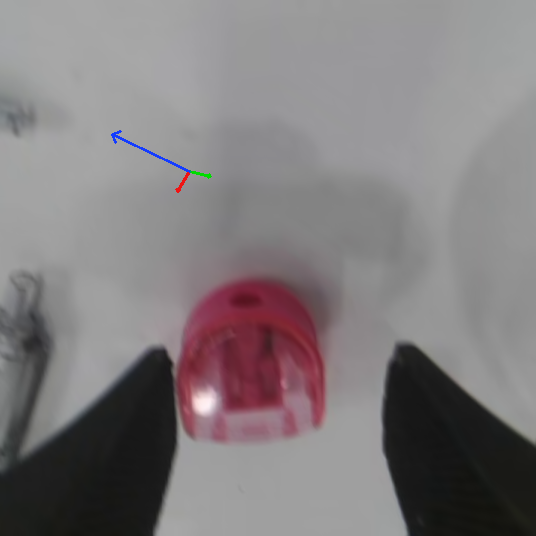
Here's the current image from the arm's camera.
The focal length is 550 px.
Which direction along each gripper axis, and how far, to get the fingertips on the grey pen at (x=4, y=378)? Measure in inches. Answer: Left 2.7 inches, down 0.6 inches, forward 0.6 inches.
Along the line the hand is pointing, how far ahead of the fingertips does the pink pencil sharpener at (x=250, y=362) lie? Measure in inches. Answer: 0.4 inches.
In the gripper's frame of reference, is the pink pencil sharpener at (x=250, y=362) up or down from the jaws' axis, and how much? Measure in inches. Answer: Down 0.3 inches.
